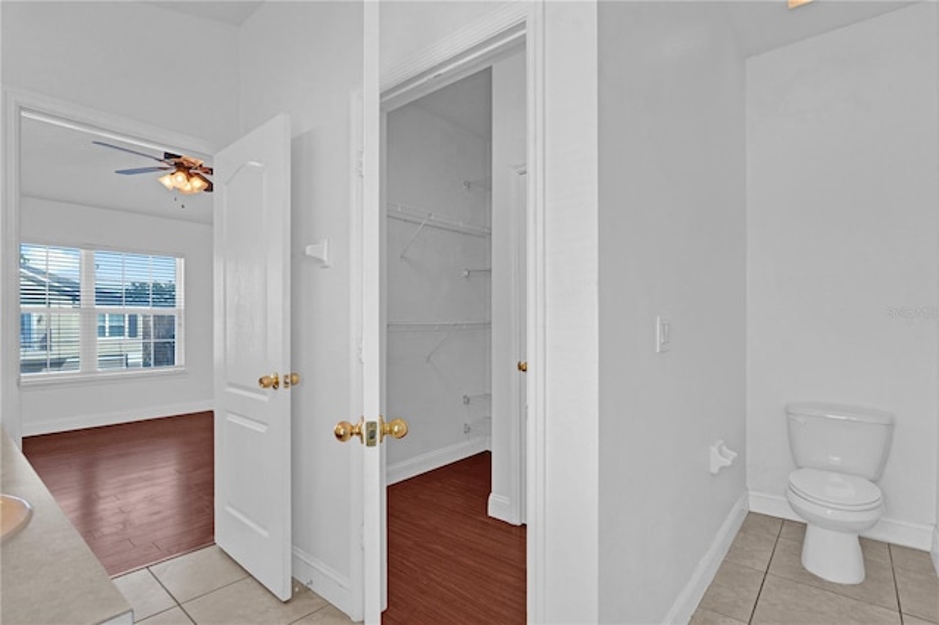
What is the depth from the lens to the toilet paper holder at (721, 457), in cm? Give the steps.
Edge pixels: (717, 440), (717, 474)
True size across the view: about 15.4 cm
Size in the image = 474 - 440 = 34 px
Focal length: about 460 px
Depth = focal length * true size / size in the image = 460 * 15.4 / 34 = 208.4 cm
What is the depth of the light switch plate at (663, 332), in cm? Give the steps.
Edge pixels: (662, 317), (662, 353)
True size across the view: about 12.2 cm
Size in the image = 353 - 317 = 36 px
Depth = focal length * true size / size in the image = 460 * 12.2 / 36 = 155.9 cm
